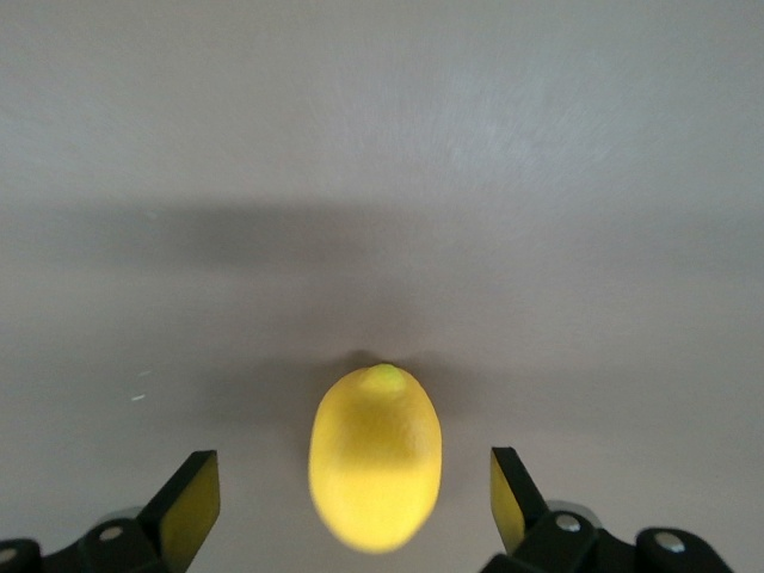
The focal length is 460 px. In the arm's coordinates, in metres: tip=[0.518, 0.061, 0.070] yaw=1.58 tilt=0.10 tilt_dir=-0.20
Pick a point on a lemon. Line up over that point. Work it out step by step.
Lemon: at (376, 473)
Going straight down, the gripper lands at: (360, 414)
Offset right in the picture ≈ 0.007 m
Offset up in the picture ≈ -0.021 m
Picture right, in the arm's axes = (cos(yaw), sin(yaw)) = (cos(1.58), sin(1.58)) = (-0.009, 1.000)
Picture up, in the arm's axes = (-sin(yaw), cos(yaw)) = (-1.000, -0.009)
Move = offset right × picture right + offset up × picture up = 0.007 × (-0.009, 1.000) + (-0.021) × (-1.000, -0.009) = (0.021, 0.007) m
Target = tip + move = (0.518, 0.061) + (0.021, 0.007) = (0.539, 0.068) m
Distance to move = √(0.021² + 0.007²) = 0.022 m
Already lined up (within 0.02 m)? 0.022 ≥ 0.02, so no
